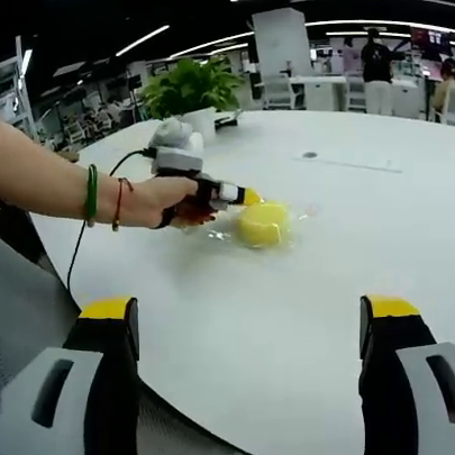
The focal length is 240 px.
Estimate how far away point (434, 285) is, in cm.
21.5
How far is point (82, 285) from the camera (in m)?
0.305
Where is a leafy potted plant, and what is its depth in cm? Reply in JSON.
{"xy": [191, 93], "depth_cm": 73.4}
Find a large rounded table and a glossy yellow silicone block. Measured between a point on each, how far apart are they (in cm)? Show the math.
Large rounded table: pixel (427, 245), depth ~ 27.3 cm
Glossy yellow silicone block: pixel (263, 224), depth ~ 33.7 cm
Offset in the image plane ~ 24.6 cm
Depth offset = 33.7 - 27.3 = 6.4 cm
Straight-line distance = sqrt(offset in the image plane**2 + depth offset**2) = sqrt(24.6**2 + 6.4**2) = 25.4 cm
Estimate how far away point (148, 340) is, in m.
0.224
